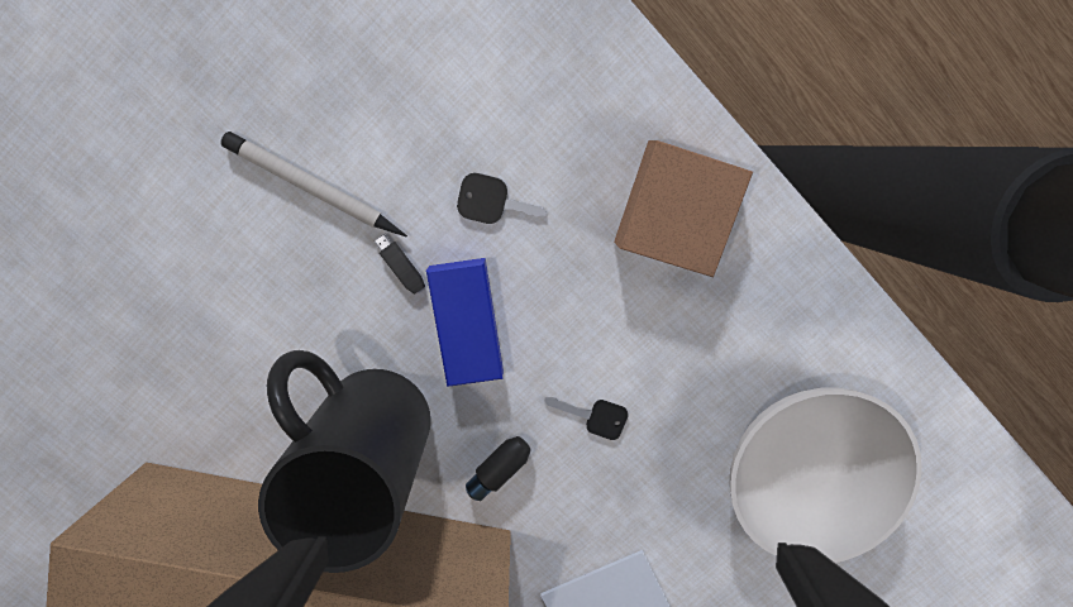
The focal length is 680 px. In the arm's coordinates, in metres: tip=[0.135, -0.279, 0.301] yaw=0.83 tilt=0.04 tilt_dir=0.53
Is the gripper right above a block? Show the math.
Block: pixel (465, 321)
Going straight down, the gripper lands at: (531, 273)
Gap right in the picture ≈ -0.039 m
Gap up in the picture ≈ -0.025 m
Picture right, in the arm's axes = (cos(yaw), sin(yaw)) = (cos(0.83), sin(0.83)) = (0.675, 0.738)
Picture up, in the arm's axes = (-sin(yaw), cos(yaw)) = (-0.738, 0.675)
Move = gap right × picture right + gap up × picture up = -0.039 × (0.675, 0.738) + (-0.025) × (-0.738, 0.675) = (-0.008, -0.046) m
New position = tip + move = (0.135, -0.279) + (-0.008, -0.046) = (0.127, -0.325) m
Distance to move = √((-0.008)² + (-0.046)²) = 0.047 m
Lined up (within 0.02 m)? 0.047 ≥ 0.02, so no
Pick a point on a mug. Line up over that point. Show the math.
Mug: pixel (341, 483)
Going straight down, the gripper lands at: (531, 273)
Gap right in the picture ≈ -0.114 m
Gap up in the picture ≈ -0.119 m
Picture right, in the arm's axes = (cos(yaw), sin(yaw)) = (cos(0.83), sin(0.83)) = (0.675, 0.738)
Picture up, in the arm's axes = (-sin(yaw), cos(yaw)) = (-0.738, 0.675)
Move = gap right × picture right + gap up × picture up = -0.114 × (0.675, 0.738) + (-0.119) × (-0.738, 0.675) = (0.011, -0.164) m
New position = tip + move = (0.135, -0.279) + (0.011, -0.164) = (0.146, -0.443) m
Distance to move = √(0.011² + (-0.164)²) = 0.164 m
Lined up before moving (within 0.02 m)? 0.164 ≥ 0.02, so no
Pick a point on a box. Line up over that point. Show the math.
Box: pixel (682, 208)
Going straight down, the gripper lands at: (531, 273)
Gap right in the picture ≈ 0.083 m
Gap up in the picture ≈ 0.041 m
Picture right, in the arm's axes = (cos(yaw), sin(yaw)) = (cos(0.83), sin(0.83)) = (0.675, 0.738)
Picture up, in the arm's axes = (-sin(yaw), cos(yaw)) = (-0.738, 0.675)
Move = gap right × picture right + gap up × picture up = 0.083 × (0.675, 0.738) + 0.041 × (-0.738, 0.675) = (0.026, 0.089) m
New position = tip + move = (0.135, -0.279) + (0.026, 0.089) = (0.161, -0.190) m
Distance to move = √(0.026² + 0.089²) = 0.093 m
Lined up before moving (within 0.02 m)? 0.093 ≥ 0.02, so no
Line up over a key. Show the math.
Key: pixel (489, 200)
Going straight down, the gripper lands at: (531, 273)
Gap right in the picture ≈ -0.024 m
Gap up in the picture ≈ 0.044 m
Picture right, in the arm's axes = (cos(yaw), sin(yaw)) = (cos(0.83), sin(0.83)) = (0.675, 0.738)
Picture up, in the arm's axes = (-sin(yaw), cos(yaw)) = (-0.738, 0.675)
Move = gap right × picture right + gap up × picture up = -0.024 × (0.675, 0.738) + 0.044 × (-0.738, 0.675) = (-0.049, 0.012) m
New position = tip + move = (0.135, -0.279) + (-0.049, 0.012) = (0.086, -0.267) m
Distance to move = √((-0.049)² + 0.012²) = 0.050 m
Lined up before moving (within 0.02 m)? 0.050 ≥ 0.02, so no
